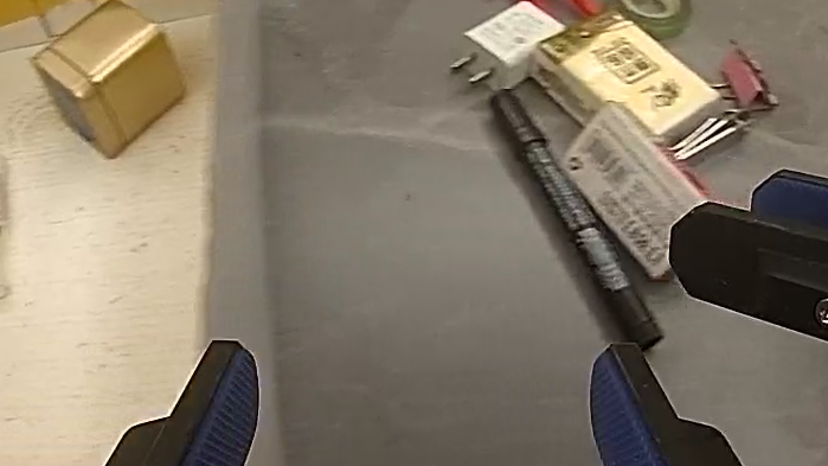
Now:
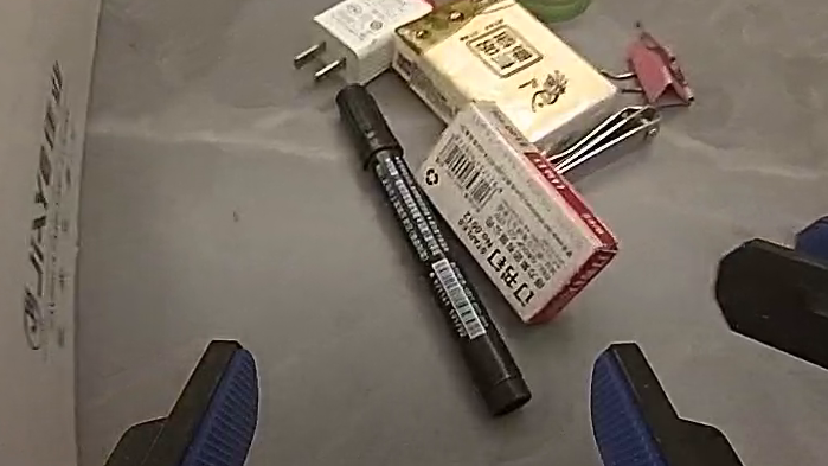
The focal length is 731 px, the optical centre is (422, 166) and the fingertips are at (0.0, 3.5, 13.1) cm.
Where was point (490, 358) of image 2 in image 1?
[630, 306]
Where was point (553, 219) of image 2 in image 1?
[680, 195]
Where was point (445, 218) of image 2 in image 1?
[588, 197]
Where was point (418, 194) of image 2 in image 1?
[564, 177]
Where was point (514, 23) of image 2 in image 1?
[634, 40]
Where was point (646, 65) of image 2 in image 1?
[738, 76]
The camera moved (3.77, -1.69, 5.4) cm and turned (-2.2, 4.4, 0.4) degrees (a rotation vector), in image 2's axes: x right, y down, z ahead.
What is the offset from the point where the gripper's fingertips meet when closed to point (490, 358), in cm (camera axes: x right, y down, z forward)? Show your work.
Match in image 1: (630, 306)
Lens distortion: small
Corrected for the turn = (630, 306) rotated by (2.2, -4.4, -0.4) degrees = (570, 274)
Disparity in y = 274 - 358 = -84 px
Pixels from centre = 274 - 166 = 108 px
Depth = (focal length × move down - pixels from centre × move ahead) / disparity = (731 × (-1.69) - 108 × 5.4) / (-84) = (-1235.39 - 583.2) / (-84) = -1818.59 / (-84) = 21.6 cm
Right of the camera ≈ 2.1 cm
Down from the camera ≈ 5.9 cm
Offset = (right, down, depth) - fingertips = (2.1, 5.9, 21.6) - (0.0, 3.5, 13.1) = (2.1, 2.4, 8.5) cm
If I closed now, would that point be between the fingertips? no
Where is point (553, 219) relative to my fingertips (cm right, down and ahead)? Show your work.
Match in image 1: (680, 195)
Lens distortion: too large to triangulate
Depth ≈ 22.4 cm
Right of the camera = (x - centre x) × depth / focal length = (553 - 422) × 22.4 / 731 = 4.0 cm
Down from the camera = (y - centre y) × depth / focal length = (219 - 166) × 22.4 / 731 = 1.6 cm
Offset = (right, down, depth) - fingertips = (4.0, 1.6, 22.4) - (0.0, 3.5, 13.1) = (4.0, -1.9, 9.3) cm
If I closed now, would that point be between the fingertips? no
